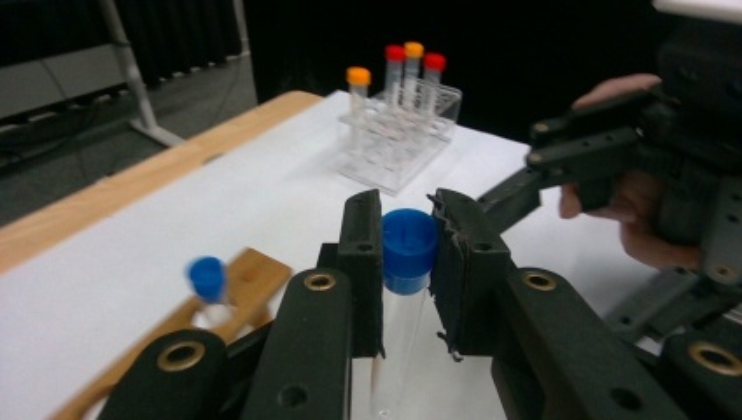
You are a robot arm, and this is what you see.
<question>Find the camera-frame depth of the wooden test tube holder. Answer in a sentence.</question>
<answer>The wooden test tube holder sits about 218 mm away.</answer>
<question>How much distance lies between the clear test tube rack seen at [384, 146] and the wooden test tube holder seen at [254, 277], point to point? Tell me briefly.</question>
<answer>approx 281 mm</answer>
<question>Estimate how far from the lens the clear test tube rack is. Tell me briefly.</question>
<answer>Around 460 mm.</answer>
